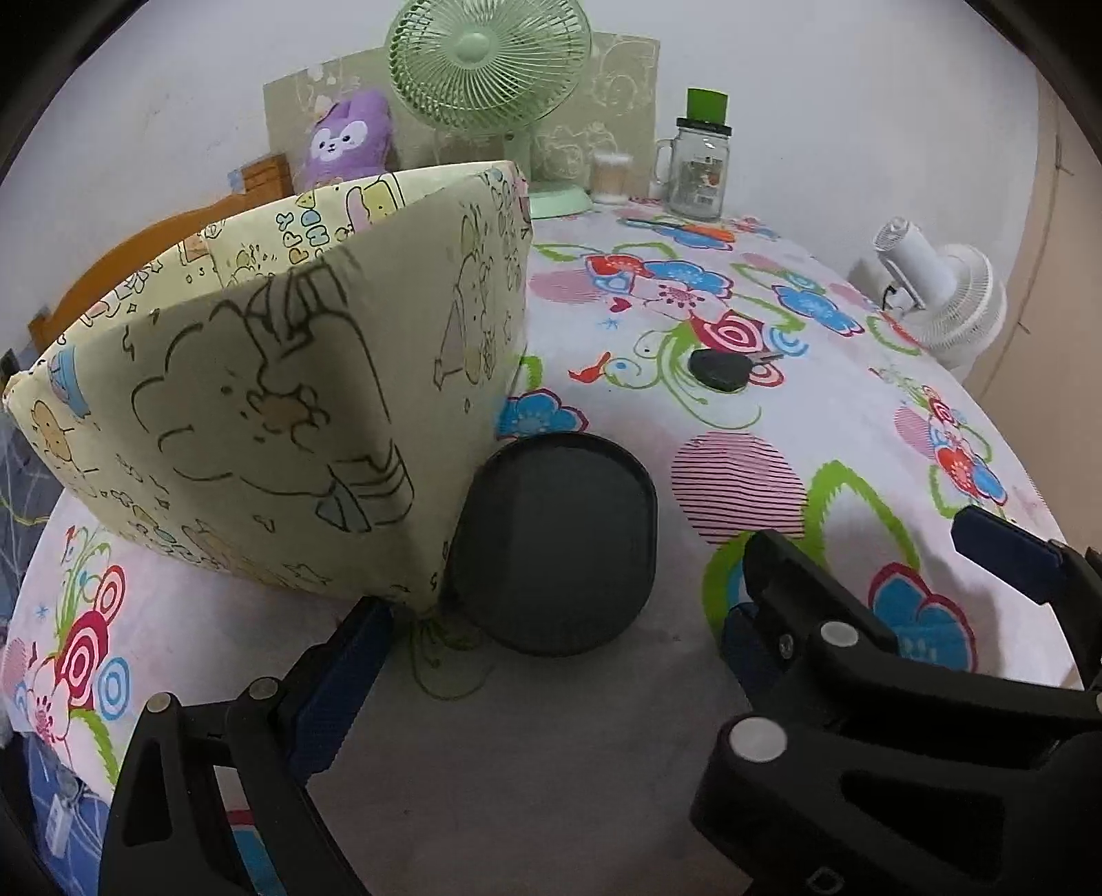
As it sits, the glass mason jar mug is 12.4 centimeters tall.
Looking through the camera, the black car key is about 19.6 centimeters away.
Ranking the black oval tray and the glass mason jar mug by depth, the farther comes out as the glass mason jar mug.
